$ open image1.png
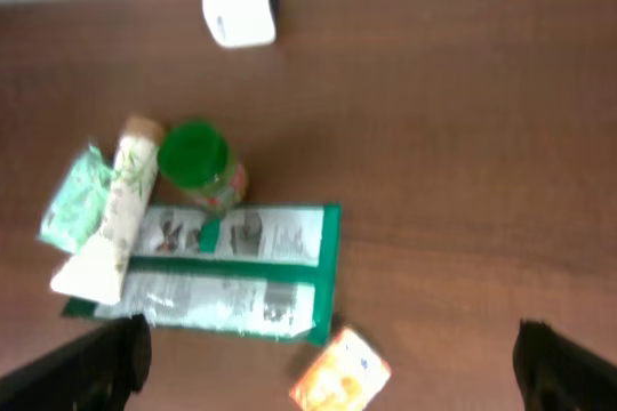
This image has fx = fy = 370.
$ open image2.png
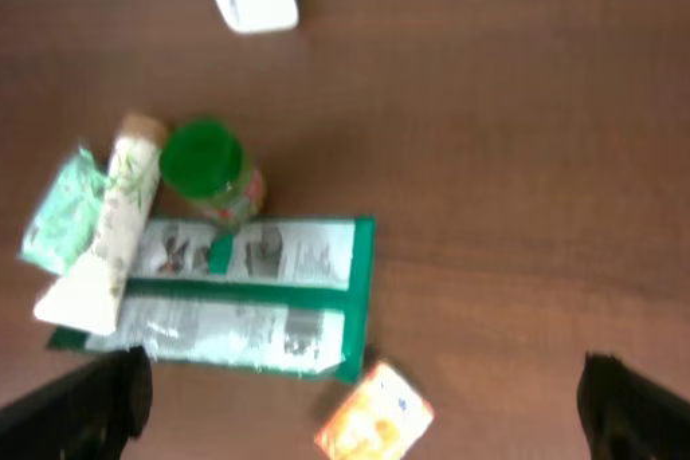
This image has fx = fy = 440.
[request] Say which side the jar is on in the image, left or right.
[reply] left
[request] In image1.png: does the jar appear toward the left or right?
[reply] left
